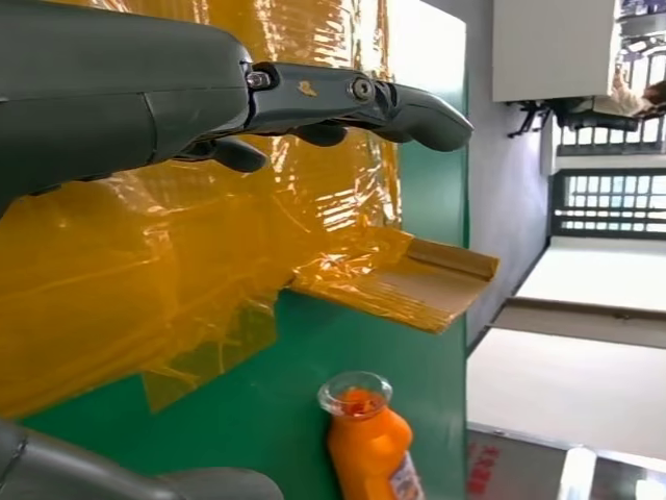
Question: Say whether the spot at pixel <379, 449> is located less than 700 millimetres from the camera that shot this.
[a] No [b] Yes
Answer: b

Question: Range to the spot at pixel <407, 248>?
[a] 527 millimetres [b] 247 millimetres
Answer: a

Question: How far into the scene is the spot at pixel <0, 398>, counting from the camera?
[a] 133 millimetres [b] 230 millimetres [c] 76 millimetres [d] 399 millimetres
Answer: b

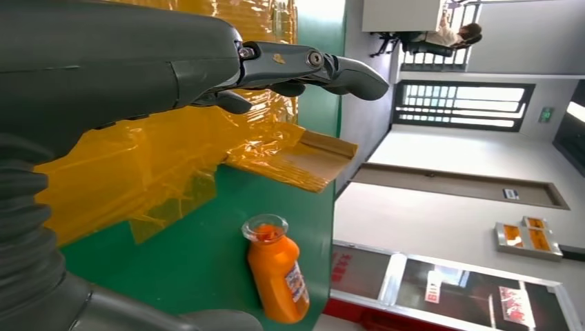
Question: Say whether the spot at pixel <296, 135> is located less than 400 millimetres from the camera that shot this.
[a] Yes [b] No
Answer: b

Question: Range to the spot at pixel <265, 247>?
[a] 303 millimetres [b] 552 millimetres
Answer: b

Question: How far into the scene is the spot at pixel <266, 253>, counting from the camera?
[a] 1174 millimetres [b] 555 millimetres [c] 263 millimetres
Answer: b

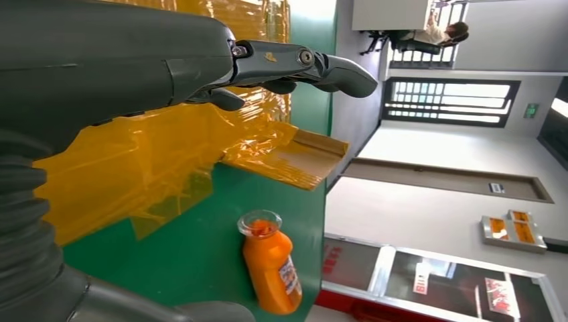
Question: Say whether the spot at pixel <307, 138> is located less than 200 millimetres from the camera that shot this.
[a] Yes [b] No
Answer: b

